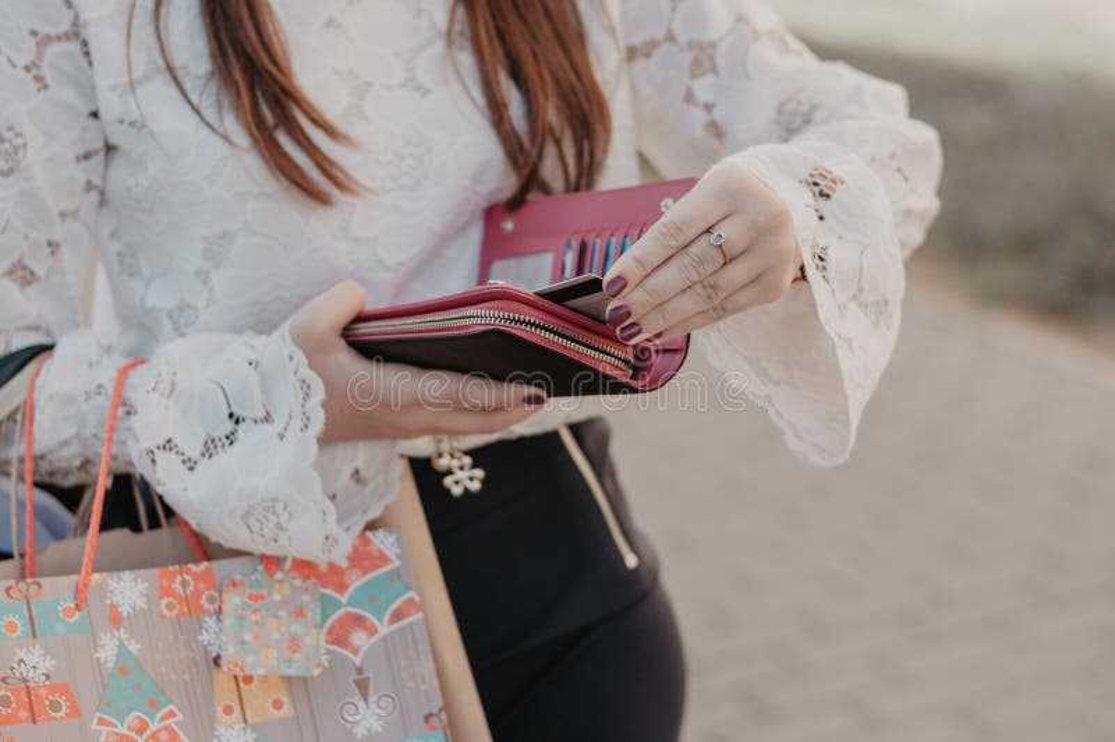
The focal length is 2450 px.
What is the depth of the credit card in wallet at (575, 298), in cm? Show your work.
Edge pixels: (535, 291), (606, 320)
Real span ≈ 3.7 cm
Span in pixels = √((606 - 535)² + (320 - 291)²) = 77 px
Depth = focal length × real span / span in pixels = 2450 × 3.7 / 77 = 117.7 cm
